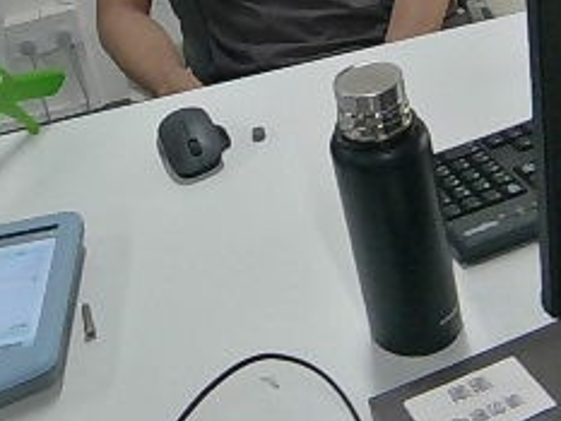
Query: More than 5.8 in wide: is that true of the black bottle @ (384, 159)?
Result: no
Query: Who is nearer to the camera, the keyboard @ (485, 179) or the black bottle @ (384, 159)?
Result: the black bottle
